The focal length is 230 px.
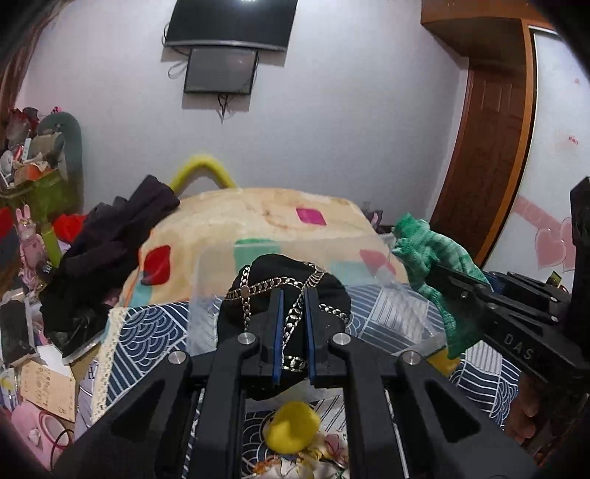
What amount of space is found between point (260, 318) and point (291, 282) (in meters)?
0.040

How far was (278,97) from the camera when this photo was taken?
1.202 meters

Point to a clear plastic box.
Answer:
(398, 313)

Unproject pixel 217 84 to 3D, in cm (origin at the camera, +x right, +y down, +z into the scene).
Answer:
(-43.5, -85.3, 99.2)

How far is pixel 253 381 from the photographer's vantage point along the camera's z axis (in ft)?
0.217

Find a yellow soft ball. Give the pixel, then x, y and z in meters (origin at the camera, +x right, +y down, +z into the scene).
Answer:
[293,431], at (-0.001, 0.138, 0.117)

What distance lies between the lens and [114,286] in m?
0.443

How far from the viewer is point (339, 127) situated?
141.4 centimetres

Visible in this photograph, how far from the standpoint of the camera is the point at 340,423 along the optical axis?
15.1cm

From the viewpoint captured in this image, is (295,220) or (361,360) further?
(295,220)

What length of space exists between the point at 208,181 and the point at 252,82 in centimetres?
67.4

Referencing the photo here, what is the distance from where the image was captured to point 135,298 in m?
0.371

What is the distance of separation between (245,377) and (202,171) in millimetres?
1434

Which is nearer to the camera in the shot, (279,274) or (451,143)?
(279,274)

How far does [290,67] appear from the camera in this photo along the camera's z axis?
1.104 m

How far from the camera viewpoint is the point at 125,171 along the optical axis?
111.6 centimetres

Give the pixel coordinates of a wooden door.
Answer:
(490, 147)

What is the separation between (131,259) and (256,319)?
57.6 cm

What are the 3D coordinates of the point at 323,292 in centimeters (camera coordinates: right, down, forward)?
(1.8, 3.5, 14.1)

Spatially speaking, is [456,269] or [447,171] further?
[447,171]
